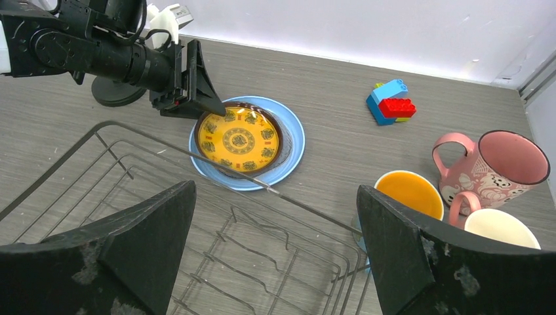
(1) Would the blue mug seen at (410, 189) remain out of reach after the fingertips travel 40 cm straight toward it? Return JSON.
Solution: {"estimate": false}
(2) Looking at the picture, would you say the blue mug seen at (410, 189) is left or right of the speckled pink mug seen at (505, 161)? Return JSON.
Solution: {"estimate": "left"}
(3) which way does the plain pink mug seen at (496, 230) need to move to get to the blue mug seen at (410, 189)? left or right? Return JSON.
Solution: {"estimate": "left"}
(4) To move the red-and-blue toy block seen at (391, 101) onto the spot where the plain pink mug seen at (496, 230) is, which way and how far in camera left/right, up/down and forward/back? Measure in cm. Count left and up and forward as positive. Return JSON.
Solution: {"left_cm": -5.2, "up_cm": -19.2, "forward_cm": -18.7}
